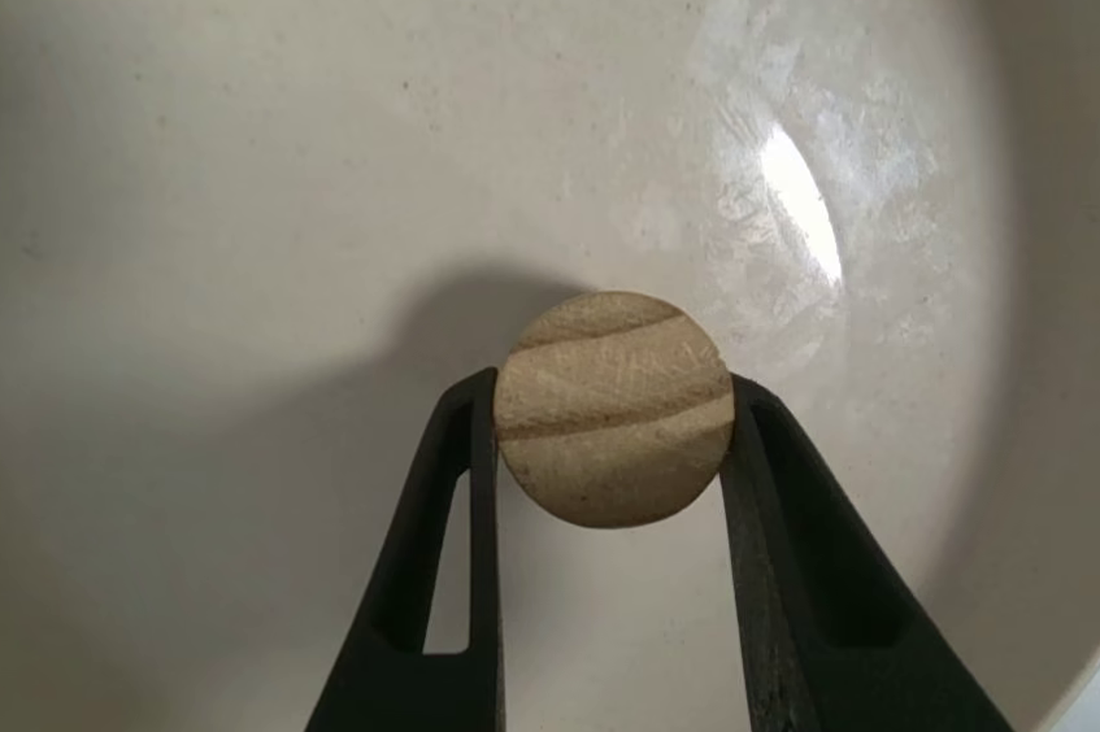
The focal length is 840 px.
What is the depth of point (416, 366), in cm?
14.0
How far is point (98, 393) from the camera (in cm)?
13.5
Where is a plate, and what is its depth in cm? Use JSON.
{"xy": [155, 203], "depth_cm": 12.6}
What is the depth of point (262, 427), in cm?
14.0
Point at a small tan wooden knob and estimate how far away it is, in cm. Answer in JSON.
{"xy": [617, 391], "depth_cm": 10.9}
